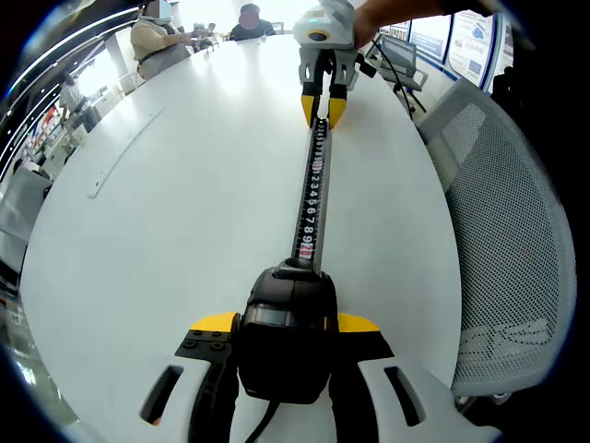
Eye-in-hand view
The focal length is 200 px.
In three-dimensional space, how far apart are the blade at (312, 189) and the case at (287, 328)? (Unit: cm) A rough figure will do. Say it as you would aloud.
Sixteen centimetres
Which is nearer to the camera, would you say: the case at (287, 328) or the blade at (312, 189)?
The case
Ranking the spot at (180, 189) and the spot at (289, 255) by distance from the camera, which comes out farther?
The spot at (180, 189)
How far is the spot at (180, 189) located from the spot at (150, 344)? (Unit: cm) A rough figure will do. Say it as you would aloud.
Nineteen centimetres
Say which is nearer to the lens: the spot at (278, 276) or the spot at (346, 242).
The spot at (278, 276)
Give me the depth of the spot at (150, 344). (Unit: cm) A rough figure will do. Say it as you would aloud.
Thirteen centimetres
